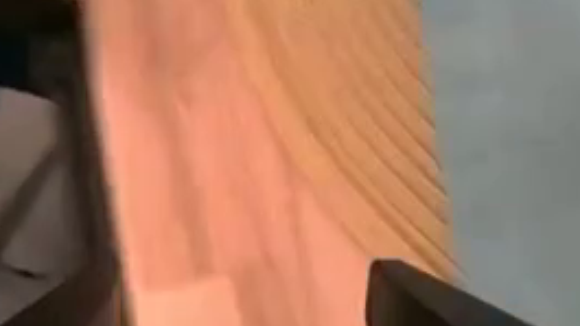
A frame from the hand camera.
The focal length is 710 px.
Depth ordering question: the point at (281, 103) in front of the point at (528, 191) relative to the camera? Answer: No
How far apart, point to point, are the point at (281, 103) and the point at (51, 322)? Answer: 13.7 cm
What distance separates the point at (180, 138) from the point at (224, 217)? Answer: 3.0 cm
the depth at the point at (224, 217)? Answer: 20.9 cm
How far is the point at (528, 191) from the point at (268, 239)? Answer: 6.8 cm
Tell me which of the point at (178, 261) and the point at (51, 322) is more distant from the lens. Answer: The point at (178, 261)
